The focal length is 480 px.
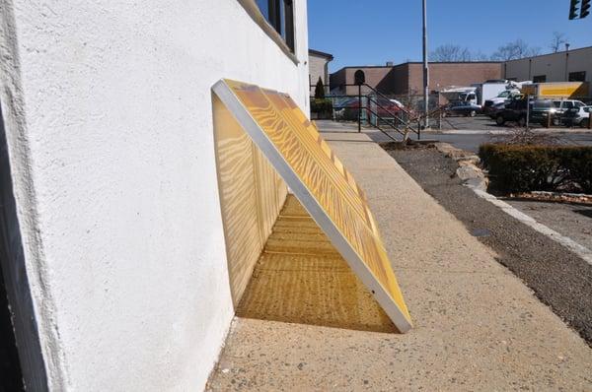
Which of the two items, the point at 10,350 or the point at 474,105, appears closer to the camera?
the point at 10,350

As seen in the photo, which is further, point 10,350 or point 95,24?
point 95,24

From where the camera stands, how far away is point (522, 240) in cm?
508

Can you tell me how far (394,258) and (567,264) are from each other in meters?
1.55

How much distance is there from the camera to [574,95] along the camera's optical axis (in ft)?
137

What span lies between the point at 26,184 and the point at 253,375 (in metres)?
1.81

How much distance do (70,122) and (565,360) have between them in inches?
112

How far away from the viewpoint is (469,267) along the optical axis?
4.27 m

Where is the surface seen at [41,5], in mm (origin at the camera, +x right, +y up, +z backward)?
(-631, 474, -1203)

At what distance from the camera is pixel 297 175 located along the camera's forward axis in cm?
284

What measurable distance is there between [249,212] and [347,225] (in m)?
1.05

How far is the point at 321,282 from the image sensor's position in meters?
3.89

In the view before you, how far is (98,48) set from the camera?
4.83ft

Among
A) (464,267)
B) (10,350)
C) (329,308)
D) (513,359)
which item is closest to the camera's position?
(10,350)

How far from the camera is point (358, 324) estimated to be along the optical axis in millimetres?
3209

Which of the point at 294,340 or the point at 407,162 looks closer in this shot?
the point at 294,340

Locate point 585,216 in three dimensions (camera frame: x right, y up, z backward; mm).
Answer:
(4647, -325, -7773)

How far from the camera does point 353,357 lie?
2814 mm

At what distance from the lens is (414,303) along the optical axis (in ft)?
11.6

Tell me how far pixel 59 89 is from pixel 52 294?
53 cm

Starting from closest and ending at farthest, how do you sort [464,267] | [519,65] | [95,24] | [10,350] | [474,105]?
[10,350] < [95,24] < [464,267] < [474,105] < [519,65]

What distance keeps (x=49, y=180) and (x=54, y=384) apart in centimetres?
53

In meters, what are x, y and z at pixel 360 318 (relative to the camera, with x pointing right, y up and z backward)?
(0.44, -0.83, -3.29)
